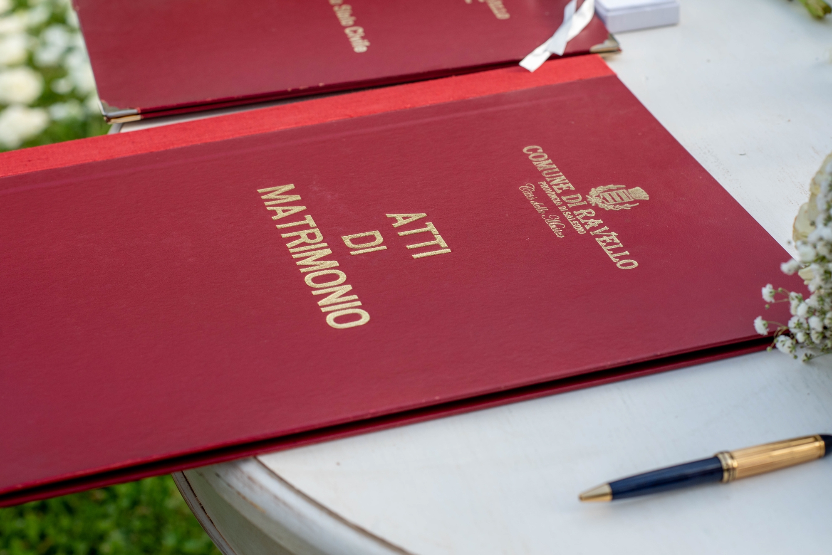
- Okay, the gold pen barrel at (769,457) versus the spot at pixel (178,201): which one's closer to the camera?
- The gold pen barrel at (769,457)
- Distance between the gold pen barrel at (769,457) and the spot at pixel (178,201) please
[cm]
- Approx. 33.2 centimetres
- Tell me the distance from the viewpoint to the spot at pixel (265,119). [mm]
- Approx. 709 millimetres
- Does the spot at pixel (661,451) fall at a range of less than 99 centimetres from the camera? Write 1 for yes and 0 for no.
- 1
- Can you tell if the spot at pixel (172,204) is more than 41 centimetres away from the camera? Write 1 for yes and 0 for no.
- 1
